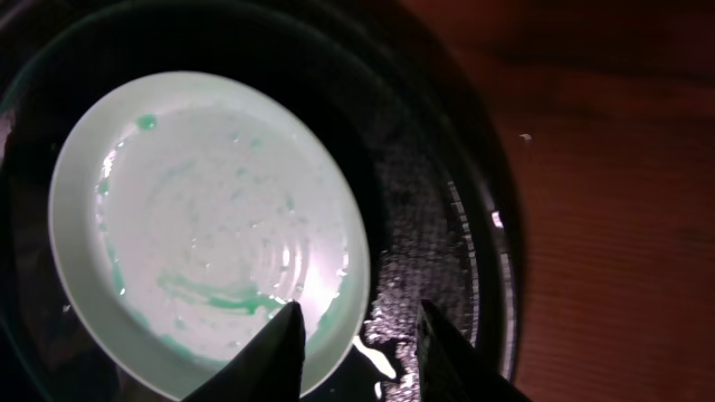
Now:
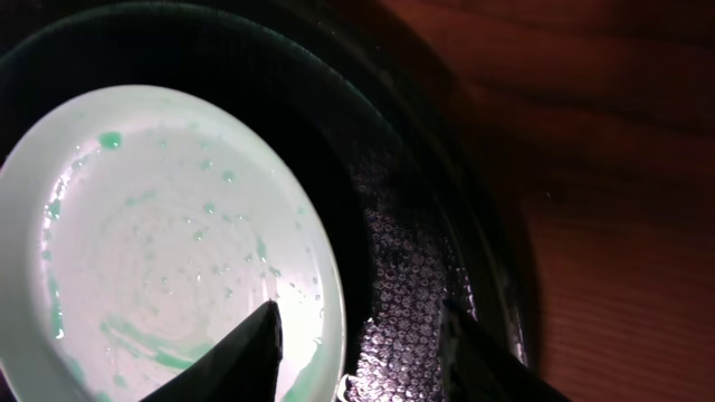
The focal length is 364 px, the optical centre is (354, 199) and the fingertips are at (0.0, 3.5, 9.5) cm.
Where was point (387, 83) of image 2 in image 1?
[387, 55]
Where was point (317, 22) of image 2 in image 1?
[322, 5]
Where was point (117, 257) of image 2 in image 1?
[166, 221]
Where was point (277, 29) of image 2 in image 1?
[285, 12]
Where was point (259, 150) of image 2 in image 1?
[281, 117]
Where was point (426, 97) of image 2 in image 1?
[420, 64]
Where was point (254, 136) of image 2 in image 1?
[276, 106]
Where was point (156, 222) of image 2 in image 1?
[197, 189]
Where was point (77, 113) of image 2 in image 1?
[117, 101]
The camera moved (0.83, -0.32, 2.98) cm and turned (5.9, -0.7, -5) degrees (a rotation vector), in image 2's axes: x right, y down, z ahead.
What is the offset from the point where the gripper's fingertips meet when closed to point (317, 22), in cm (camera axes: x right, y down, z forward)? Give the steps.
In image 1: (322, 5)
Lens distortion: small
Without the rotation = (322, 5) rotated by (-5.9, 0.7, 5) degrees = (343, 49)
Parallax in y = 49 - 22 = 27 px
Pixels from centre = 49 - 199 = -150 px
Depth = (focal length × move down - pixels from centre × move ahead) / parallax = (364 × (-0.32) - (-150) × 2.98) / 27 = (-116.48 - (-447)) / 27 = 330.52 / 27 = 12.2 cm
Right of the camera = (x - centre x) × depth / focal length = (317 - 354) × 12.2 / 364 = -1.2 cm
Down from the camera = (y - centre y) × depth / focal length = (22 - 199) × 12.2 / 364 = -5.9 cm
Offset = (right, down, depth) - fingertips = (-1.2, -5.9, 12.2) - (0.0, 3.5, 9.5) = (-1.2, -9.4, 2.7) cm
Is that point where the fingertips would close? no
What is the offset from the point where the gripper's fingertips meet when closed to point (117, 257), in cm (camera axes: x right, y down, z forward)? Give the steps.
In image 1: (166, 221)
Lens distortion: small
Without the rotation = (166, 221) rotated by (-5.9, 0.7, 5) degrees = (167, 242)
Parallax in x = 167 - 117 = 50 px
Pixels from centre = 167 - 354 = -187 px
Depth = (focal length × move right - pixels from centre × move ahead) / parallax = (364 × 0.83 - (-187) × 2.98) / 50 = (302.12 - (-557.26)) / 50 = 859.38 / 50 = 17.2 cm
Right of the camera = (x - centre x) × depth / focal length = (117 - 354) × 17.2 / 364 = -11.2 cm
Down from the camera = (y - centre y) × depth / focal length = (257 - 199) × 17.2 / 364 = 2.7 cm
Offset = (right, down, depth) - fingertips = (-11.2, 2.7, 17.2) - (0.0, 3.5, 9.5) = (-11.2, -0.8, 7.7) cm
Is that point where the fingertips would close? no
